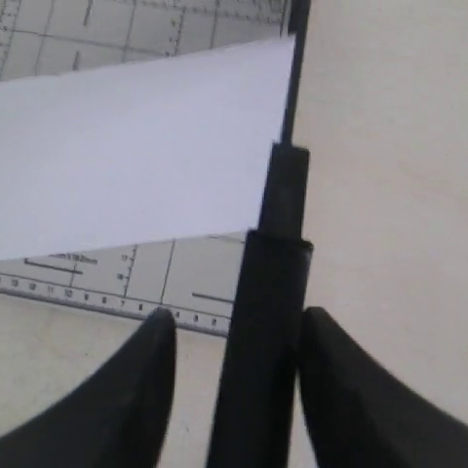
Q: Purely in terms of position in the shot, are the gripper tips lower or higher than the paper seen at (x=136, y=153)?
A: The gripper tips are lower in the shot.
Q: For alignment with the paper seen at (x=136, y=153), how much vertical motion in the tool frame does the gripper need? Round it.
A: Around 0.01 m up, I think.
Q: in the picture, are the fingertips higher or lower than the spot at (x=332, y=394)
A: The fingertips are higher in the picture.
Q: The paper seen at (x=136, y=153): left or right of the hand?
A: Looks like left.
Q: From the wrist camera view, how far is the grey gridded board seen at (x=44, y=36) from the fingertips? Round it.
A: My estimate: 0.24 m.
